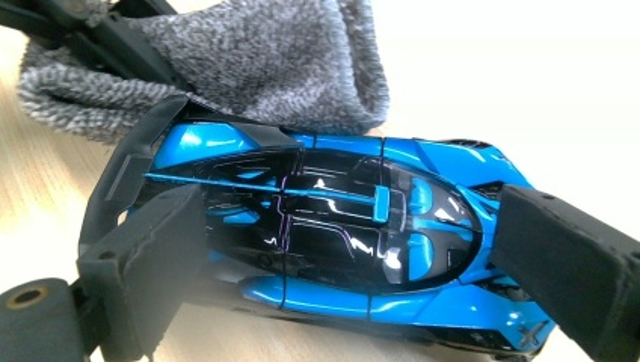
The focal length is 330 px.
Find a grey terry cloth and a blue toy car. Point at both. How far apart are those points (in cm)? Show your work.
Grey terry cloth: at (276, 59), depth: about 11.6 cm
Blue toy car: at (352, 217), depth: about 9.4 cm
Offset in the image plane: about 5.9 cm
Depth offset = 11.6 - 9.4 = 2.2 cm
Distance = sqrt(offset in the image plane^2 + depth offset^2) = sqrt(5.9^2 + 2.2^2) = 6.3 cm
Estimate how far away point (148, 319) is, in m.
0.06
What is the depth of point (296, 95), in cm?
11.8
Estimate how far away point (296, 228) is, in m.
0.10
